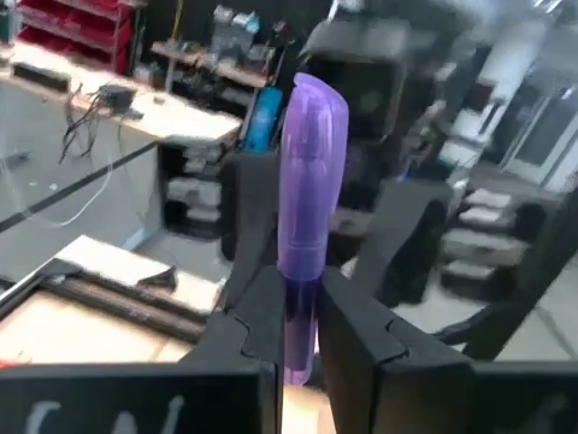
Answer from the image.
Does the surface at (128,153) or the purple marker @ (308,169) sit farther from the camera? the surface at (128,153)
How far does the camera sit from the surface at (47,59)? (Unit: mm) 2189 millimeters
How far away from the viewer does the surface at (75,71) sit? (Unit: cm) 216.6 centimeters
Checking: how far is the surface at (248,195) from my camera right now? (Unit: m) 0.172 meters
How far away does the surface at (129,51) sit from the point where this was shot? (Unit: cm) 460.5 centimeters
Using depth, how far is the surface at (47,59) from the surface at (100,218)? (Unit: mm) 984 millimeters
